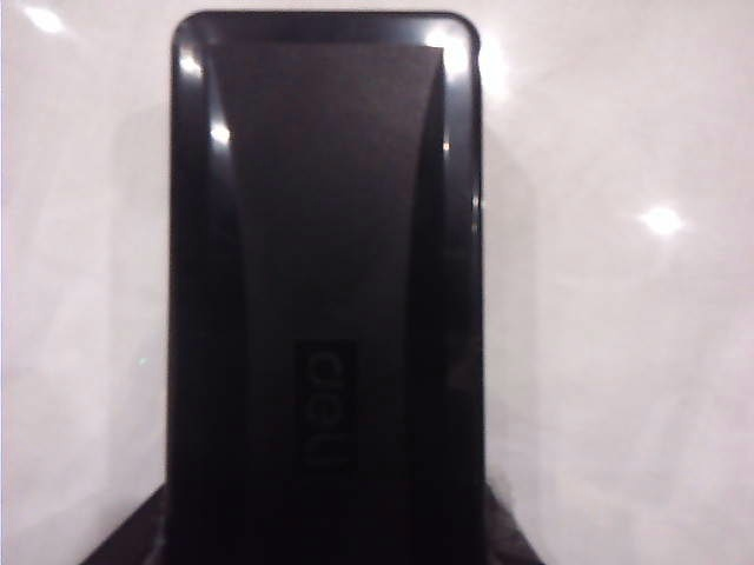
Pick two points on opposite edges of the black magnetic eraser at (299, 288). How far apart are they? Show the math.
Physical size ≈ 4.7 cm
Edge pixels: (171, 288), (481, 288)
Apparent size = 481 − 171 = 310 px
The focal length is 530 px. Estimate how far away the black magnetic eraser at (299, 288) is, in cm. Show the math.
Depth = focal length × physical size ÷ apparent size = 530 × 4.7 ÷ 310 = 8.0 cm
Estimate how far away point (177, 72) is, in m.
0.08
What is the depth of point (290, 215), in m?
0.08
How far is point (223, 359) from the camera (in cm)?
8.0
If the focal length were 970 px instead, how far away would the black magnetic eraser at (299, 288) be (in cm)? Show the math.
Depth = focal length × physical size ÷ apparent size = 970 × 4.7 ÷ 310 = 14.7 cm
